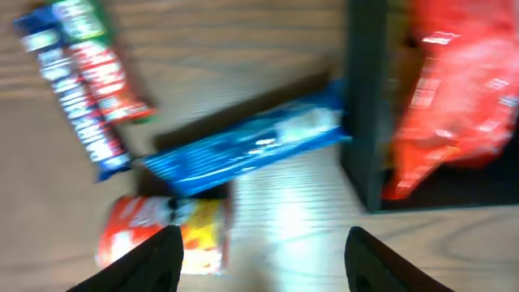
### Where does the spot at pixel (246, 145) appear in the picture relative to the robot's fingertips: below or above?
above

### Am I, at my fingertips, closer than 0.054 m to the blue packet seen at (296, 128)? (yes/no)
no

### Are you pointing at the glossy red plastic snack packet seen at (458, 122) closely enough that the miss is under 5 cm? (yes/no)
no

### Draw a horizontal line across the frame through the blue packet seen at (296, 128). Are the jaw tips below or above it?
below

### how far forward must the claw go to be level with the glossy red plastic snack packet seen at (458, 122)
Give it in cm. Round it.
9 cm

